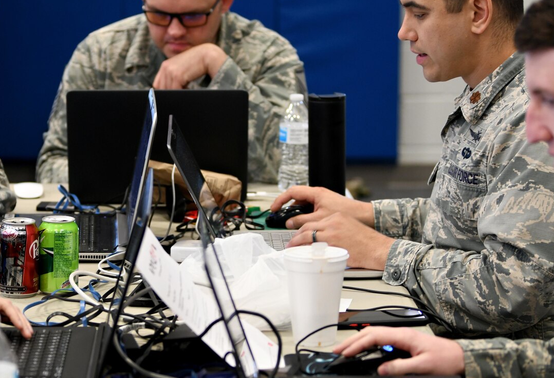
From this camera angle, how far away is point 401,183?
17.7ft

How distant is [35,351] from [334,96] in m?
1.46

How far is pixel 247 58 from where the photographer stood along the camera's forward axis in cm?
344

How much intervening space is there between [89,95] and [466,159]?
1059 millimetres

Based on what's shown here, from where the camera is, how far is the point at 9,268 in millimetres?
1803

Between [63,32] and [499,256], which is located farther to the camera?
[63,32]

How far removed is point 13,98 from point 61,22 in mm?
472

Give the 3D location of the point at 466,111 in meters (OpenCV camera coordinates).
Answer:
(0.39, -0.16, 2.05)

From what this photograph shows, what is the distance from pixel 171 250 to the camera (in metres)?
2.07

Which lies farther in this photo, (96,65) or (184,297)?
(96,65)

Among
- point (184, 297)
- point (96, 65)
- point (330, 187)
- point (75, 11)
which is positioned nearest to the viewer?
point (184, 297)

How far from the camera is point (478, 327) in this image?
1880mm

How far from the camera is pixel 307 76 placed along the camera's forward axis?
5183mm

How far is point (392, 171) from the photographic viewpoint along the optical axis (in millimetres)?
5408

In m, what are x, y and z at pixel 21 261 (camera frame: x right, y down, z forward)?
(-0.48, 0.14, 1.80)

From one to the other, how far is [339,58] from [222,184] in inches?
109

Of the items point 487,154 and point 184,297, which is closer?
point 184,297

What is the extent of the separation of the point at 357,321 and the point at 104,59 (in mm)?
1980

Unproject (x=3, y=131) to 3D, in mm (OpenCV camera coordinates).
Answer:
(-1460, -308, 5149)

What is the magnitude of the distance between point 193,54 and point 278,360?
1.90m

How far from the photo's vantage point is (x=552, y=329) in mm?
1951

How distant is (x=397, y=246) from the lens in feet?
6.71

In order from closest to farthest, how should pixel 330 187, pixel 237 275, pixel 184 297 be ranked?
pixel 184 297
pixel 237 275
pixel 330 187
